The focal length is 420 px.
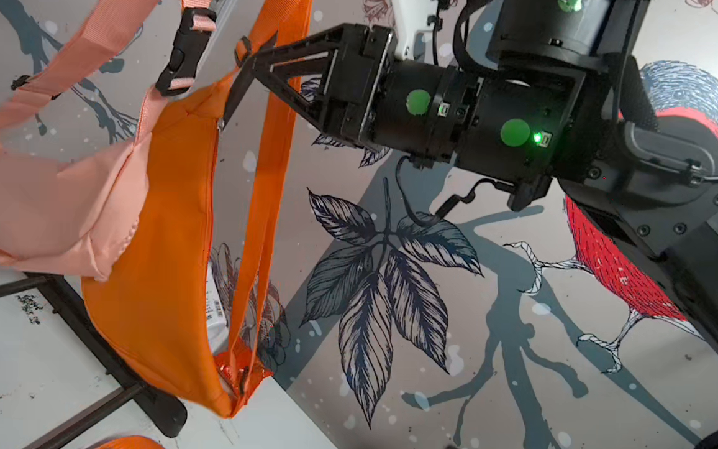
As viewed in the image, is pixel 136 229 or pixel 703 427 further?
pixel 703 427

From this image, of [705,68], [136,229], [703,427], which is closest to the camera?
[136,229]

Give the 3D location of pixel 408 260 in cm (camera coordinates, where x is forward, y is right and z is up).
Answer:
(66.1, 6.7, -5.1)

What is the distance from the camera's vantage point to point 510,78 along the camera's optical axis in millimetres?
279

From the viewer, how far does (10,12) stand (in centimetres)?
46.8

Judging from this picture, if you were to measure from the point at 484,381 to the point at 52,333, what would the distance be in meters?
0.589

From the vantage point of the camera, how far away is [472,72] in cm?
28.7

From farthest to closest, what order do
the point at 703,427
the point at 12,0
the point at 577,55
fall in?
1. the point at 703,427
2. the point at 12,0
3. the point at 577,55

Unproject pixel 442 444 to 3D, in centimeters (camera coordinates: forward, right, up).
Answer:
(68.0, 12.0, -31.7)

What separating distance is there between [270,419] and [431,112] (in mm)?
502

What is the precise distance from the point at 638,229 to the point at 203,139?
0.322 meters

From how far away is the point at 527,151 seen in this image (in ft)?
0.877

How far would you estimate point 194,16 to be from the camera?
0.278 m

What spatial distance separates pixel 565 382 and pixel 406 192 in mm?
320

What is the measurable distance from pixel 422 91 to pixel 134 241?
283 millimetres

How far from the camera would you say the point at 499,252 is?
629 millimetres

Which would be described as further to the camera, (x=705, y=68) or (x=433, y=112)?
(x=705, y=68)

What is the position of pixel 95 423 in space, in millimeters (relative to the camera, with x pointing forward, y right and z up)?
(396, -278, -198)

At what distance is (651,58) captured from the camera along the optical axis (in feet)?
1.882

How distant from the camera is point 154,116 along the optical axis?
32.6cm

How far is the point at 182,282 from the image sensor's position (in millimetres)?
359

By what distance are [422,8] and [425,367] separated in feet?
1.664

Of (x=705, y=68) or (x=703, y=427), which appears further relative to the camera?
(x=703, y=427)
